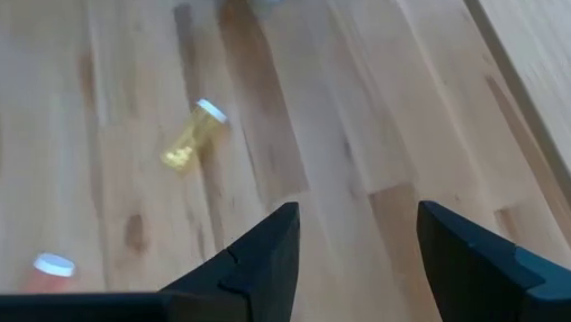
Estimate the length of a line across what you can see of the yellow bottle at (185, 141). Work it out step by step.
Real span ≈ 6.8 cm
Edge pixels: (166, 164), (215, 107)
Span in the image = √((215 - 166)² + (164 - 107)²) = 75 px
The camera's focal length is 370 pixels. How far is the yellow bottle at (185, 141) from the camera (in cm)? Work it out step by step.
Depth = focal length × real span / span in the image = 370 × 6.8 / 75 = 33.5 cm
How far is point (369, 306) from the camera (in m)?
0.275
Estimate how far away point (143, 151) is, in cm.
32.8
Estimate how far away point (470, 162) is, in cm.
30.4
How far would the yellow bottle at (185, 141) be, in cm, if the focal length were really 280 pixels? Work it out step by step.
Depth = focal length × real span / span in the image = 280 × 6.8 / 75 = 25.4 cm
